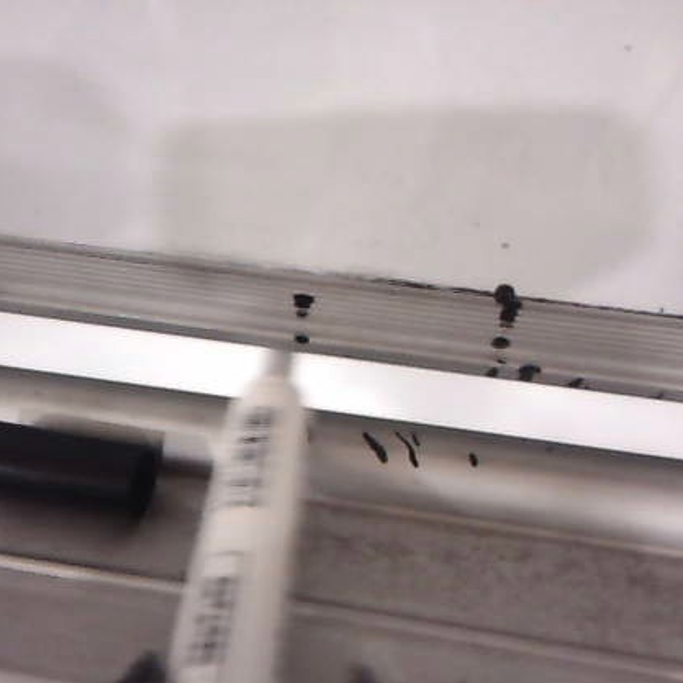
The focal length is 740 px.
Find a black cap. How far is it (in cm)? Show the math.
Position in the image: (61, 470)
Edges: (56, 507), (70, 430)
Span in pixels = sqrt((70 - 56)^2 + (507 - 430)^2) = 78 px
Physical span: about 1.5 cm
Depth = focal length * physical span / span in pixels = 740 * 1.5 / 78 = 14.2 cm
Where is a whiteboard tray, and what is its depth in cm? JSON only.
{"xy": [572, 541], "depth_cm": 14.4}
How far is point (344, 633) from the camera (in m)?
0.129
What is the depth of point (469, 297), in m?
0.140
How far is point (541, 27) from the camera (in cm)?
10.6
